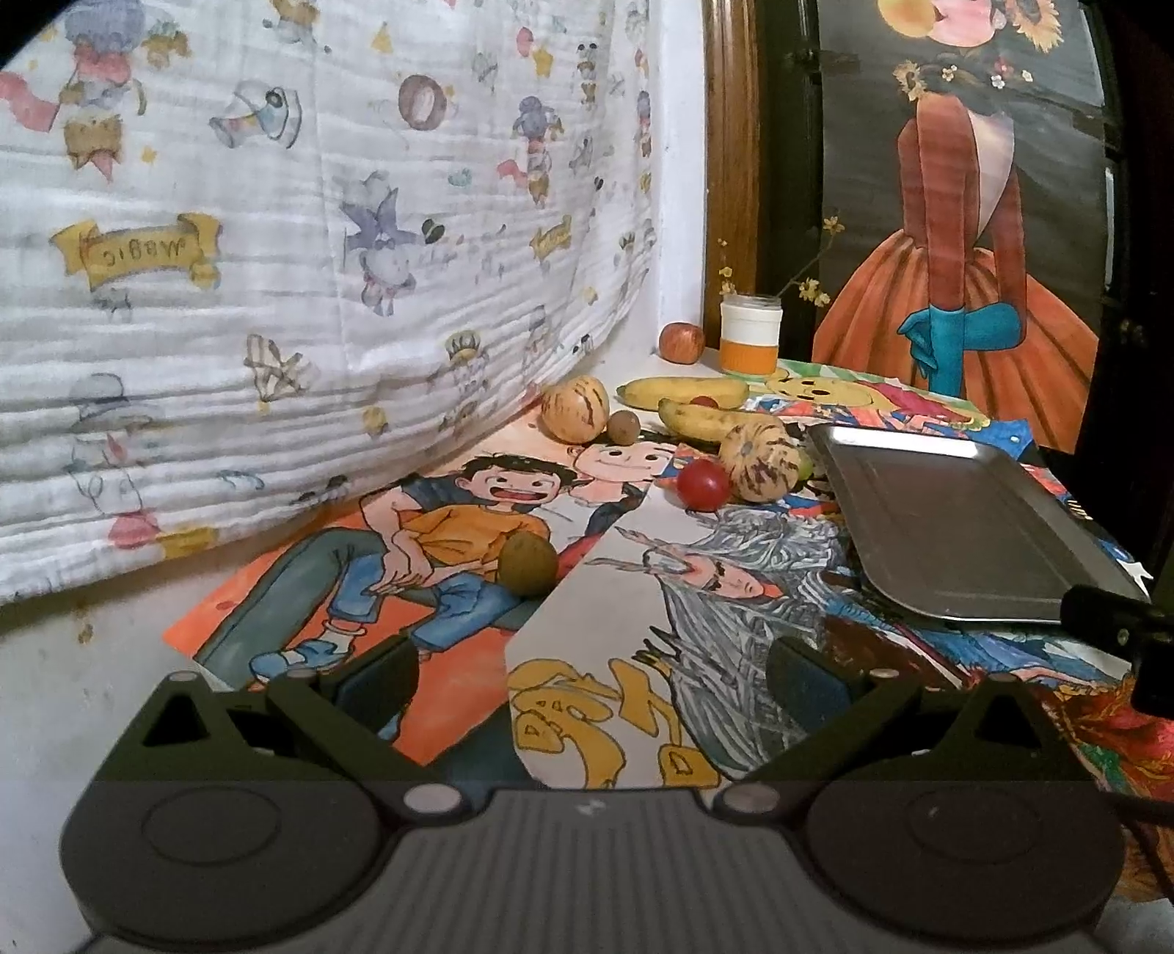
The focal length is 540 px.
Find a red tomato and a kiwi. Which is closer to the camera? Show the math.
Red tomato: at (702, 483), depth ≈ 31.7 cm
Kiwi: at (527, 563), depth ≈ 23.5 cm
Comparison: 23.5 < 31.7
Closer to the camera: kiwi
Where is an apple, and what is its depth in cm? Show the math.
Pixel: (682, 343)
Endpoints: (658, 342), (704, 345)
Size in pixels = √((704 − 658)² + (345 − 342)²) = 46 px
Real size ≈ 6.6 cm
Distance = focal length × real size ÷ size in pixels = 540 × 6.6 ÷ 46 = 77.5 cm
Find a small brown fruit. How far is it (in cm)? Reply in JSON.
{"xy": [624, 425], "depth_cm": 42.2}
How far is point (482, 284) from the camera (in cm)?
32.0
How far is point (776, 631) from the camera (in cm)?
20.4
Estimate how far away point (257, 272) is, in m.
0.18
